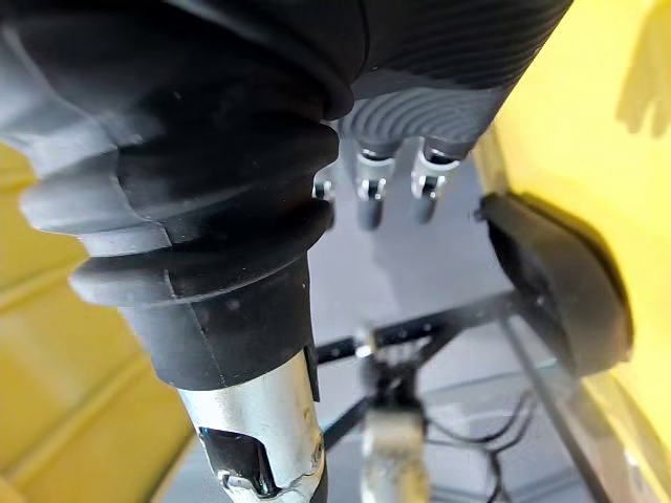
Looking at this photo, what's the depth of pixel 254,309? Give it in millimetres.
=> 73 mm
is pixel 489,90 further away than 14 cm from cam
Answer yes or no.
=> no
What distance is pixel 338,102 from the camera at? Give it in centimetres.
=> 6.7 cm
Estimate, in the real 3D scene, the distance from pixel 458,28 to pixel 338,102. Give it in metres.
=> 0.028 m
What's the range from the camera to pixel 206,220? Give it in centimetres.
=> 5.9 cm
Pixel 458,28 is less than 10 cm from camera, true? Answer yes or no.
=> yes
